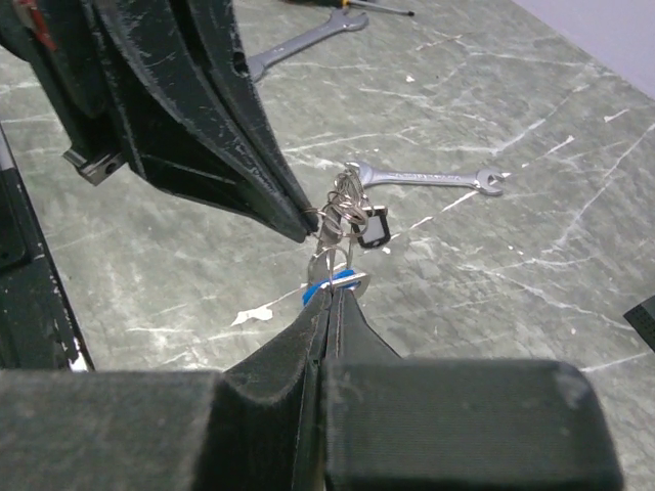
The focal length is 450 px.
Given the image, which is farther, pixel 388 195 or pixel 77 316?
pixel 388 195

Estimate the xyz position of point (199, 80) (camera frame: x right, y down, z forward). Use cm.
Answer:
(-4.6, -6.0, 16.2)

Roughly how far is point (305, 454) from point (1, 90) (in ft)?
1.981

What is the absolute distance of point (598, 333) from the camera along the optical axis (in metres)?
0.374

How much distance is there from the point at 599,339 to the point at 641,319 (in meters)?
0.040

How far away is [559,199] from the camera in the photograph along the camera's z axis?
456 mm

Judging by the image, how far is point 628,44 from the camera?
1.836 feet

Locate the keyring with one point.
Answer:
[345, 204]

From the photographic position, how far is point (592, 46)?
603 mm

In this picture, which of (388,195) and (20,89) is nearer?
(388,195)

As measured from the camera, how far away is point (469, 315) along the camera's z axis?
379mm

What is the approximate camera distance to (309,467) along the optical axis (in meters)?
0.062

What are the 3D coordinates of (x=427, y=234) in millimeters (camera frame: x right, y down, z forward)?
(96, -11, 424)

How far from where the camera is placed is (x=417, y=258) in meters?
0.409

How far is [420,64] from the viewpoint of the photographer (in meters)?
0.569

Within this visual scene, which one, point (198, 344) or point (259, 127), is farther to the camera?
point (198, 344)

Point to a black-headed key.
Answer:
(376, 225)

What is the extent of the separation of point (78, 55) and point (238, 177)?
0.236 feet

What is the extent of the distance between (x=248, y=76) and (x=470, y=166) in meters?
0.352
